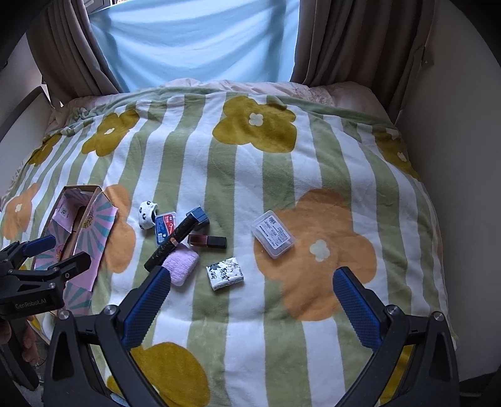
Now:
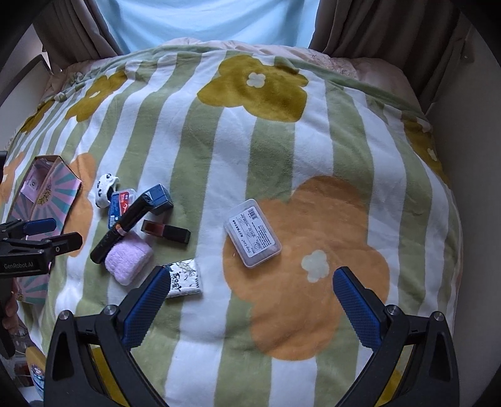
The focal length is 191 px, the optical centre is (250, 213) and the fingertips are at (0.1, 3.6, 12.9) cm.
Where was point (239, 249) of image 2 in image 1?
[265, 246]
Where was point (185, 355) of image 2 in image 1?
[236, 332]
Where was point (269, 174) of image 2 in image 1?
[278, 192]
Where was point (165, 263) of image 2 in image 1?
[211, 263]
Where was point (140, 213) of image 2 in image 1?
[191, 227]
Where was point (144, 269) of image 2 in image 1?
[193, 271]
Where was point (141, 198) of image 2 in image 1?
[190, 217]
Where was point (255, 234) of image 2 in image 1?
[276, 233]
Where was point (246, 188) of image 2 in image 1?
[263, 204]
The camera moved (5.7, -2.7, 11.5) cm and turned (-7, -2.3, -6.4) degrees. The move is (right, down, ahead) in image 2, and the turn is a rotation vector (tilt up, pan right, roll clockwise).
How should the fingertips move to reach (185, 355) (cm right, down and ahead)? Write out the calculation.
Match in image 1: (236, 332)
Lens distortion: too large to triangulate
Depth ≈ 19.9 cm
Right of the camera ≈ -9.1 cm
Down from the camera ≈ 19.9 cm
Offset = (right, down, depth) − fingertips = (-9.1, 19.9, 19.9) − (0.1, 3.6, 12.9) = (-9.2, 16.3, 7.0) cm
If I closed now, would that point be between the fingertips? no
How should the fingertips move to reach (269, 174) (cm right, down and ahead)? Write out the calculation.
Match in image 1: (278, 192)
Lens distortion: small
With the camera's turn undone = (278, 192) rotated by (7, 2.3, 6.4) degrees = (290, 172)
Parallax in x = 290 − 269 = 21 px
Pixels from centre = 290 − 250 = 40 px
Depth = (focal length × move right − pixels from centre × move ahead) ÷ parallax = (191 × 5.7 − 40 × 11.5) ÷ 21 = (1088.7 − 460) ÷ 21 = 628.7 ÷ 21 = 29.9 cm
Right of the camera = (x − centre x) × depth ÷ focal length = (269 − 250) × 29.9 ÷ 191 = 3.0 cm
Down from the camera = (y − centre y) × depth ÷ focal length = (174 − 213) × 29.9 ÷ 191 = -6.1 cm
Offset = (right, down, depth) − fingertips = (3.0, -6.1, 29.9) − (0.1, 3.6, 12.9) = (2.9, -9.7, 17.0) cm
If I closed now, would that point be between the fingertips? no
